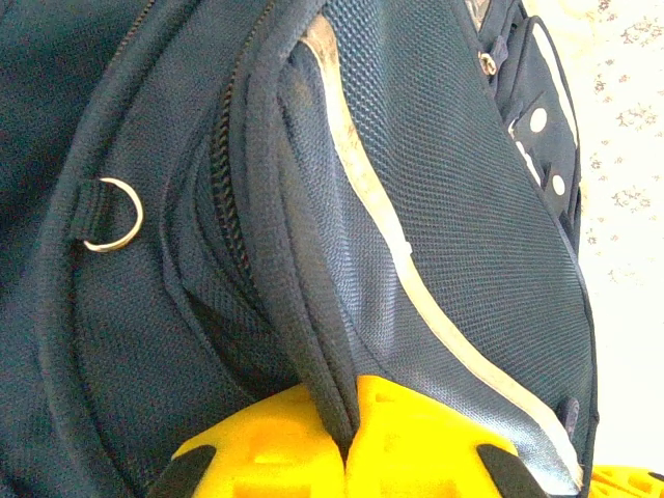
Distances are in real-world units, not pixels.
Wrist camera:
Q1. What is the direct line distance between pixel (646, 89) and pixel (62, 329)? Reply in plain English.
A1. 740 mm or so.

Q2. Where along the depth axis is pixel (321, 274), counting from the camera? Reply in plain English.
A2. Depth: 75 mm.

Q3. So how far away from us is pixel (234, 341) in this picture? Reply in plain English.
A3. Depth: 88 mm.

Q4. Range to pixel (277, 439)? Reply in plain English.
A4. It's about 65 mm away.

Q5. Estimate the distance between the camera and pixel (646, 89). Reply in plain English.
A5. Somewhere near 569 mm.

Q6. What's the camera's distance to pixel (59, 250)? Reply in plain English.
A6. I'd say 85 mm.

